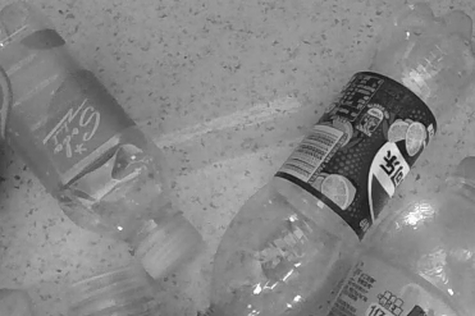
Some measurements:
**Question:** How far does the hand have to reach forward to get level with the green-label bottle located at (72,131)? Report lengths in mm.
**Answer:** 148 mm

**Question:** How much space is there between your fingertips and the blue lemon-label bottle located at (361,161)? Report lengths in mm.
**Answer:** 164 mm

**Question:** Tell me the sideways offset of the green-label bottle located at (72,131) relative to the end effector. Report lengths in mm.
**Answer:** left: 100 mm

